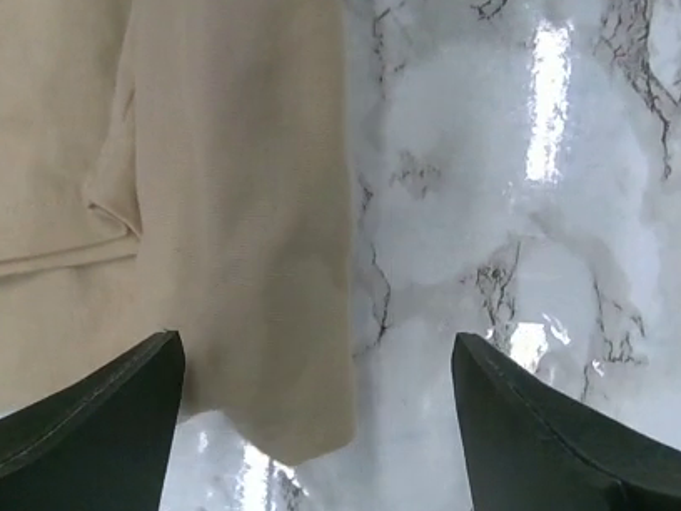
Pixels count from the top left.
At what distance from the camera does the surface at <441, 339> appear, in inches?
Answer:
8.4 inches
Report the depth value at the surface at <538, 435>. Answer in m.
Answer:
0.087 metres
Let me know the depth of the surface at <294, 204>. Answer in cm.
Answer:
15.6 centimetres
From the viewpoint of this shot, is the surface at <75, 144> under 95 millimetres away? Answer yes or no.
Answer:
No
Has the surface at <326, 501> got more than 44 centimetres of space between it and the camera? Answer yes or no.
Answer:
No
